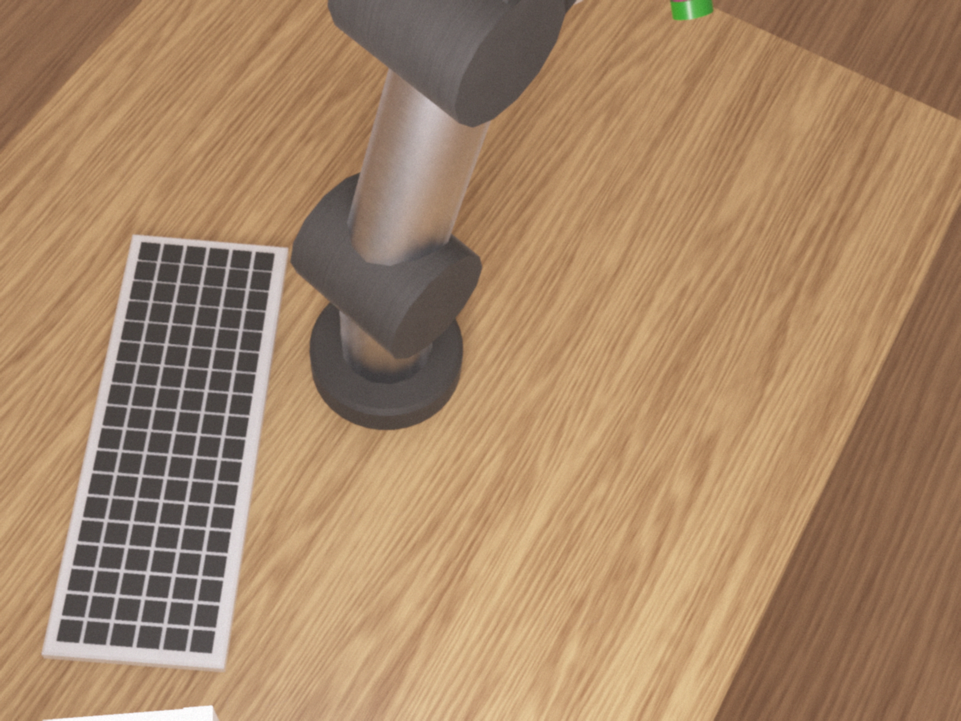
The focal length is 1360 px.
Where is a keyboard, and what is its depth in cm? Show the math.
Pixel: (170, 458)
Edge pixels: (88, 441), (255, 466)
Span in pixels = sqrt((255 - 88)**2 + (466 - 441)**2) = 169 px
Actual span ~ 13.0 cm
Distance from the camera = focal length * actual span / span in pixels = 1360 * 13.0 / 169 = 104.6 cm
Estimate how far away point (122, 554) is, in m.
1.003
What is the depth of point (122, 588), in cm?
99.1
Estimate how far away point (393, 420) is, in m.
1.063
